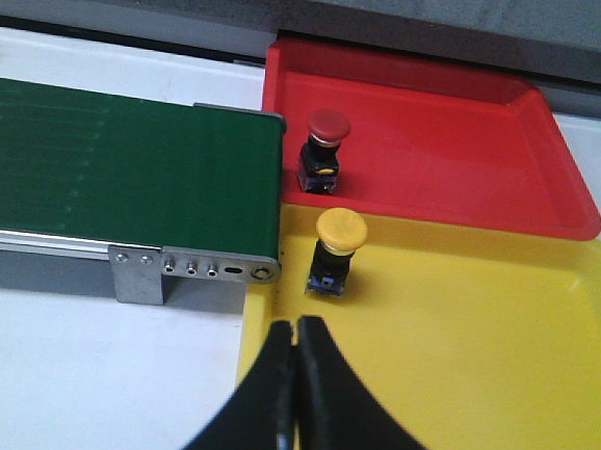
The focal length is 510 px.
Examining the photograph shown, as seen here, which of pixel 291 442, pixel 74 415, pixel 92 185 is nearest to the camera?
pixel 291 442

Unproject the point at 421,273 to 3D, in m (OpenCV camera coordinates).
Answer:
(0.105, 0.042, 0.444)

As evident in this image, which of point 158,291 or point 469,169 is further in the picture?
point 469,169

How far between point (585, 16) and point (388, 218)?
402 millimetres

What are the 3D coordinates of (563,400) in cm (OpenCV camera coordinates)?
(19.5, 13.1, 38.8)

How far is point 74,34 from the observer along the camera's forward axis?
1.886 feet

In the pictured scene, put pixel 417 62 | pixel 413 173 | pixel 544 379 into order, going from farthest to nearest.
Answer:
1. pixel 417 62
2. pixel 413 173
3. pixel 544 379

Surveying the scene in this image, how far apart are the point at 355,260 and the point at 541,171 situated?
252 millimetres

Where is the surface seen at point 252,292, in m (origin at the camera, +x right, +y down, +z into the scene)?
(-0.035, 0.049, 0.370)

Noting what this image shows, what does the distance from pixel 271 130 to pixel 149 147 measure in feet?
0.331

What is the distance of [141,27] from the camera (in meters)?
0.568

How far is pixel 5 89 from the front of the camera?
400mm

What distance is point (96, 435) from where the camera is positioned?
12.66 inches

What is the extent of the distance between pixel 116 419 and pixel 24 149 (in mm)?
199

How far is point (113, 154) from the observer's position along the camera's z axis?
1.242 feet

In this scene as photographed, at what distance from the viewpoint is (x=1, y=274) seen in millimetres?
381

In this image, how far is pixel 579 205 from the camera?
491 millimetres

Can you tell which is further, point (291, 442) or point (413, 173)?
point (413, 173)

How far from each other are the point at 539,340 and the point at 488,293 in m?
0.052

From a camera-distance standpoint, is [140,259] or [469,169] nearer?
[140,259]

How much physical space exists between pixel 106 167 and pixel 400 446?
34.5 centimetres

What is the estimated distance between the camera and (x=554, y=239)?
0.454m

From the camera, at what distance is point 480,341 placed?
16.19 inches
